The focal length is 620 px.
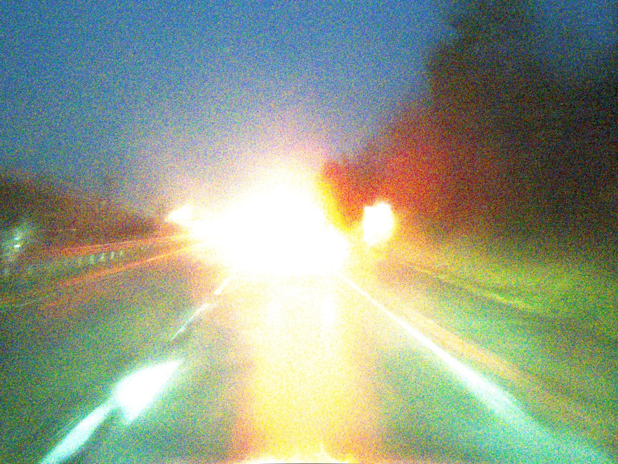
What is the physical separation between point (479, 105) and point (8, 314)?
19370 millimetres

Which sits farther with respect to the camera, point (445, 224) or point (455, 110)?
point (445, 224)

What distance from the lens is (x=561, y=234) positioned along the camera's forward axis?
1785cm

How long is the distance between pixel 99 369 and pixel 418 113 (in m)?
31.7

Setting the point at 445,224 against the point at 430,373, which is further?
the point at 445,224

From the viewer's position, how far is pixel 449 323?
9287 mm

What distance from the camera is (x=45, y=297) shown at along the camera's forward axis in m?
12.9

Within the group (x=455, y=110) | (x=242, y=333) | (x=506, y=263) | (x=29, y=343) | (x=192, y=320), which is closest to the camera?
(x=29, y=343)

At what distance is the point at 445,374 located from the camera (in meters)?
6.64

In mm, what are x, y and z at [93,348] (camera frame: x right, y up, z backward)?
(-2648, -1362, -7667)

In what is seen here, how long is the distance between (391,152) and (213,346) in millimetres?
33259

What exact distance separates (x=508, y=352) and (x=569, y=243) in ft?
34.7

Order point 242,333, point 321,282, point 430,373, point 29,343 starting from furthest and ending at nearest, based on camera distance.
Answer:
1. point 321,282
2. point 242,333
3. point 29,343
4. point 430,373

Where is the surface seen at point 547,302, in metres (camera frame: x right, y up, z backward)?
(4.55, -1.28, -11.90)

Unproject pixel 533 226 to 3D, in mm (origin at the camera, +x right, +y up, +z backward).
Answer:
(7448, 172, -20734)

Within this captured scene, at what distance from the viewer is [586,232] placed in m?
17.0

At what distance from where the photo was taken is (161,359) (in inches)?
273

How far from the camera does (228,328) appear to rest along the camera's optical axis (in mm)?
9312

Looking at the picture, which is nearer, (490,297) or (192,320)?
(192,320)

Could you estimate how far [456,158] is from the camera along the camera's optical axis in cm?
3272

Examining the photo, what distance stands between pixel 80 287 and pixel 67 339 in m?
7.27

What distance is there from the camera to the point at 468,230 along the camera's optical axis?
91.5ft

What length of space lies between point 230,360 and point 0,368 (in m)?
2.46
